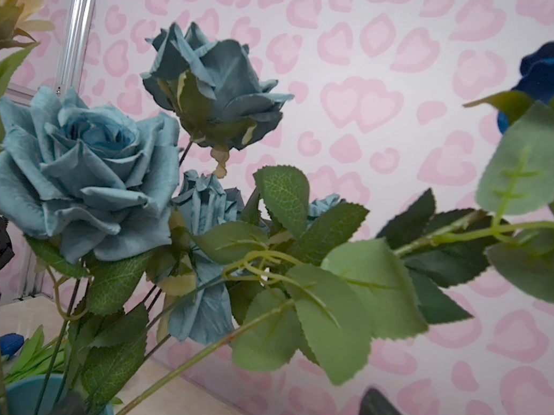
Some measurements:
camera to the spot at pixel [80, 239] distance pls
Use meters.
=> 0.147 m
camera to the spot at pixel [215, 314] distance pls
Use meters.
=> 0.209 m
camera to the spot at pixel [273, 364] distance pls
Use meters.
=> 0.193 m
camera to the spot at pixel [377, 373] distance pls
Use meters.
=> 0.562 m
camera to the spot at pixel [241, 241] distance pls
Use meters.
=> 0.193 m
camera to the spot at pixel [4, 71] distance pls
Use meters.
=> 0.157 m
